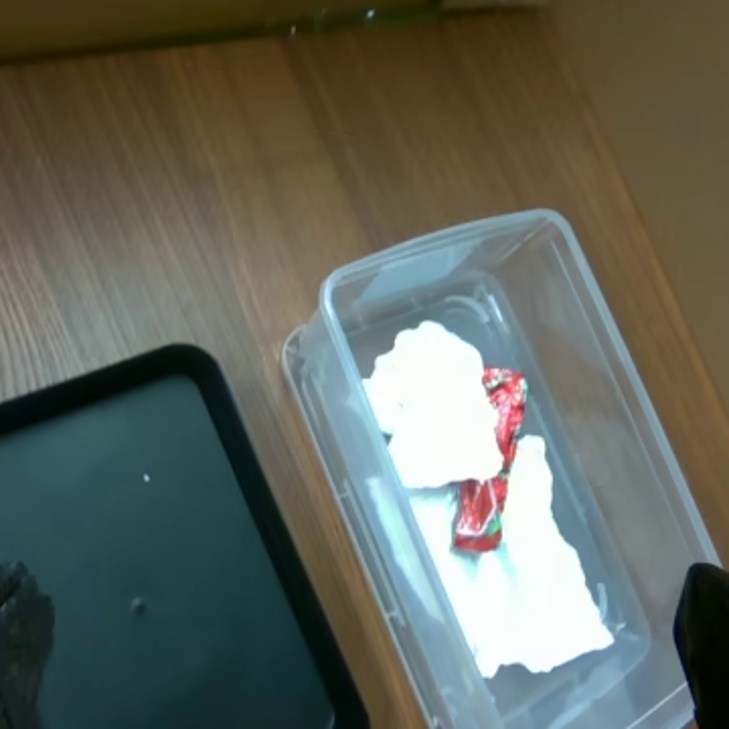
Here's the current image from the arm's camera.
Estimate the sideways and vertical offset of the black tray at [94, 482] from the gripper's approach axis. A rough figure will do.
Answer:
Left 16 cm; down 17 cm.
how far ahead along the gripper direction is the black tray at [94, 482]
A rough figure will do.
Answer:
Roughly 25 cm.
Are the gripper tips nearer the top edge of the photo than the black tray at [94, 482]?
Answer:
No.
